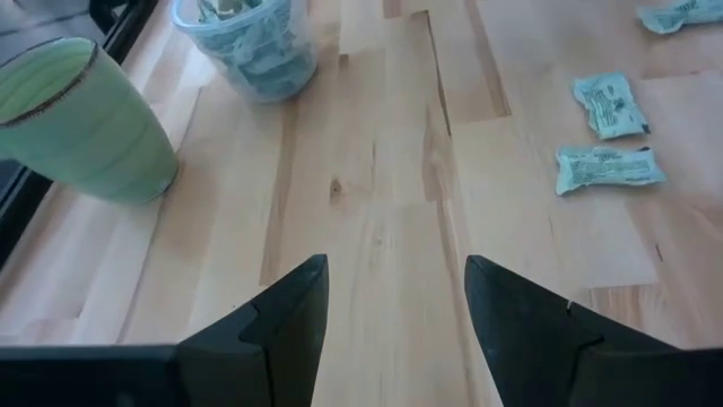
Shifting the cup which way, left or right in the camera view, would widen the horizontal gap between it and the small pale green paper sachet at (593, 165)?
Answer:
left
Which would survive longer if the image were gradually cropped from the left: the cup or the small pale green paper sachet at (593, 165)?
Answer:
the small pale green paper sachet
